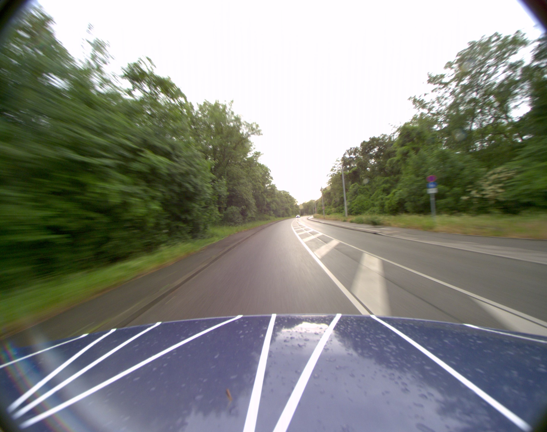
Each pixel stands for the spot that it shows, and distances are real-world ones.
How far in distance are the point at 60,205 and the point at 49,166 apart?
0.98 meters

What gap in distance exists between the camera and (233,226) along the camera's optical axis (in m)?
21.2

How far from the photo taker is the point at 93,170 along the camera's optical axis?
5.60 m

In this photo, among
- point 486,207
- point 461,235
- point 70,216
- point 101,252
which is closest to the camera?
point 70,216

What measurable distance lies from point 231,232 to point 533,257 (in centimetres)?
1651

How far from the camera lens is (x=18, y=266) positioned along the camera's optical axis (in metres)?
4.67

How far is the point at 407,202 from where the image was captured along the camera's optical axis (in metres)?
20.9

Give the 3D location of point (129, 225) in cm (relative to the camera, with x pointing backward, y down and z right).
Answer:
(-709, 28, -536)

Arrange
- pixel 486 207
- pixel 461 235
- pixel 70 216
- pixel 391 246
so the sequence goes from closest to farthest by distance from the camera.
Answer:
pixel 70 216, pixel 391 246, pixel 461 235, pixel 486 207

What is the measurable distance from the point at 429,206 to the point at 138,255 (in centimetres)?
2391

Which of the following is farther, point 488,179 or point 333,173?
point 333,173

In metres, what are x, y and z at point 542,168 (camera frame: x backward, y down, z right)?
(-11.84, -3.07, 16.52)

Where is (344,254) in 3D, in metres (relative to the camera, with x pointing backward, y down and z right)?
(-7.89, 1.48, 2.87)

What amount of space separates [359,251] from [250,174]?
77.5ft

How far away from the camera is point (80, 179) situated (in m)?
5.28

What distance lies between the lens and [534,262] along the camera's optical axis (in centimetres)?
542

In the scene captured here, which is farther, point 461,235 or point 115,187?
point 461,235

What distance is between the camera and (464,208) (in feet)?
49.6

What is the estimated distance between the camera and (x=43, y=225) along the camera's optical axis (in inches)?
182

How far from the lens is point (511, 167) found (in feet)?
41.8

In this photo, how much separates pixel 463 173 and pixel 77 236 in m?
22.9

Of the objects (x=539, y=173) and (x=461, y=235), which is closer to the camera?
(x=461, y=235)

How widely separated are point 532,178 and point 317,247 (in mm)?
13917
